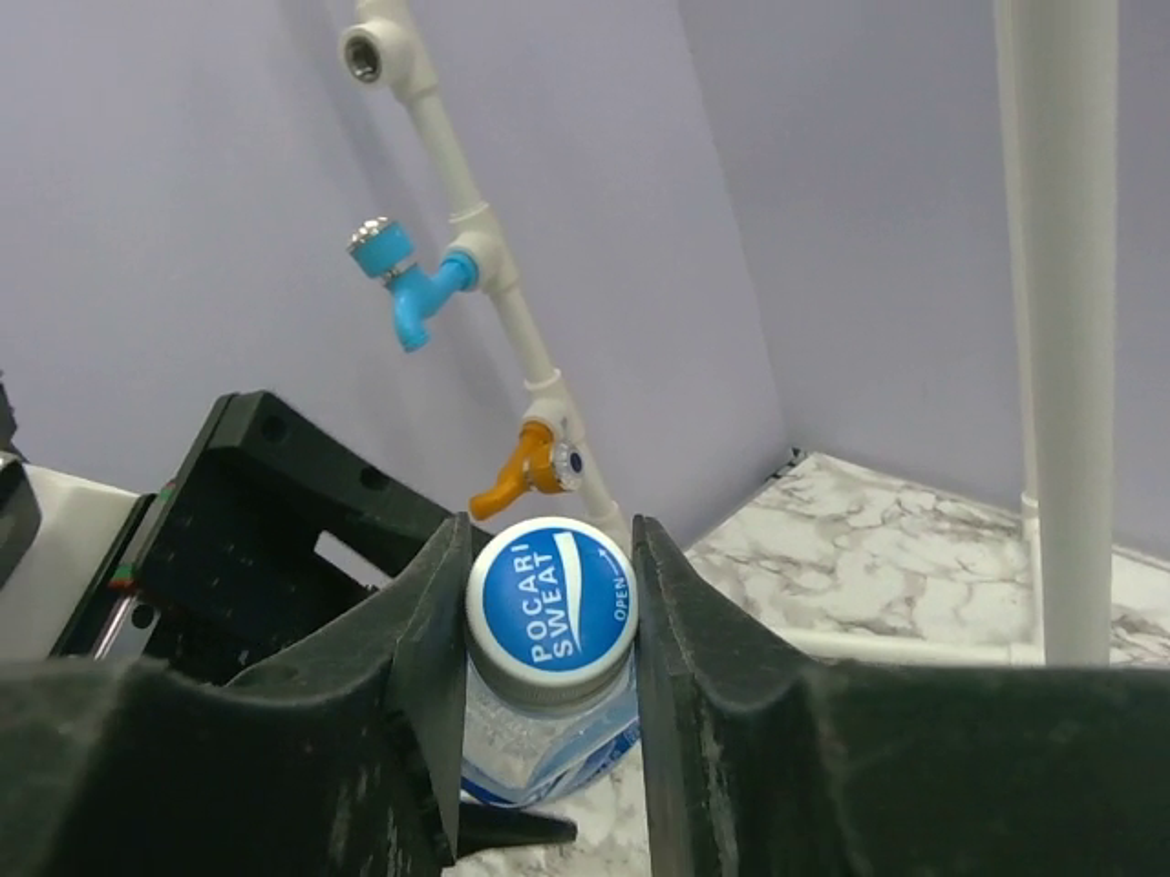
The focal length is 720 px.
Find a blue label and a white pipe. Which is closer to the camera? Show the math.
Blue label: pixel (554, 585), depth: about 11.8 cm
White pipe: pixel (1057, 44), depth: about 20.0 cm
Depths: 11.8 < 20.0
Closer: blue label
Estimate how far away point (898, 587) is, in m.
0.722
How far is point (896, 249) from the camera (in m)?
0.702
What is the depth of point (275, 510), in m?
0.210
